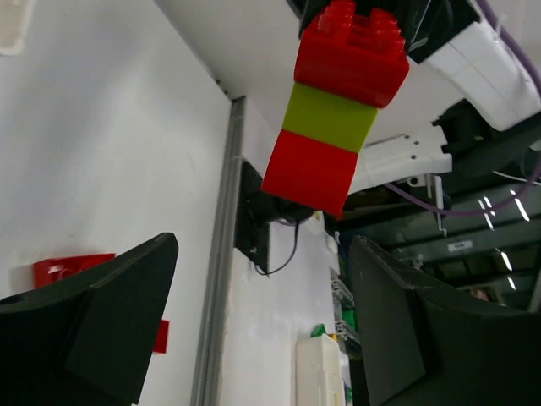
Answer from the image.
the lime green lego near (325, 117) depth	11 cm
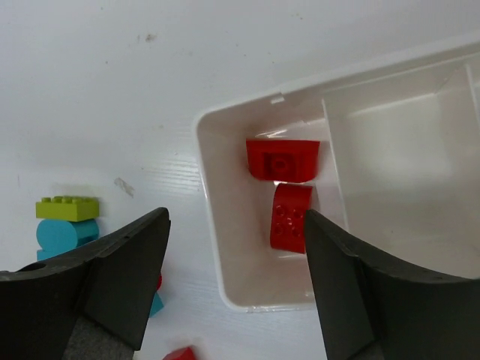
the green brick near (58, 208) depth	33 cm
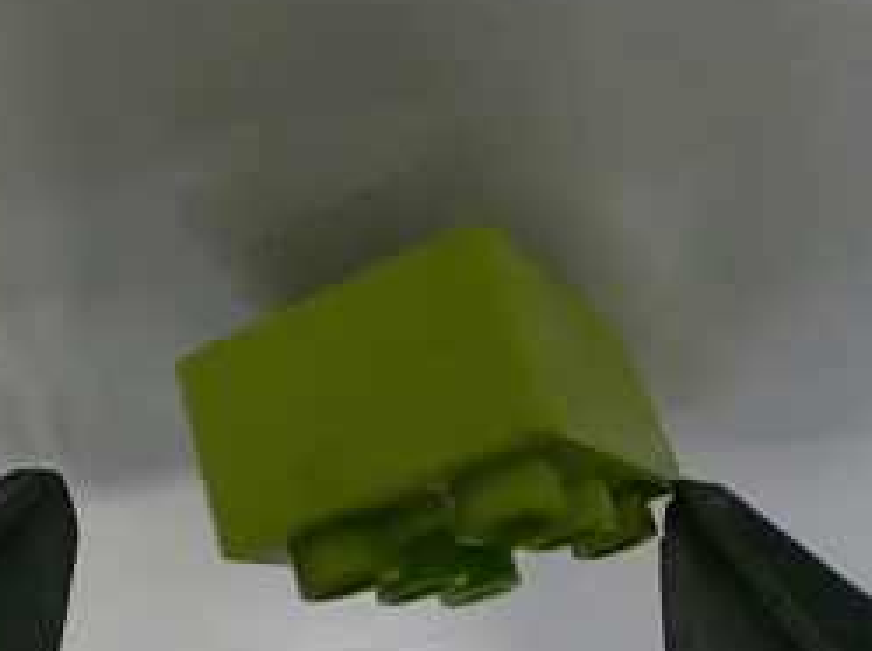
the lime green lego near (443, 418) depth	12 cm
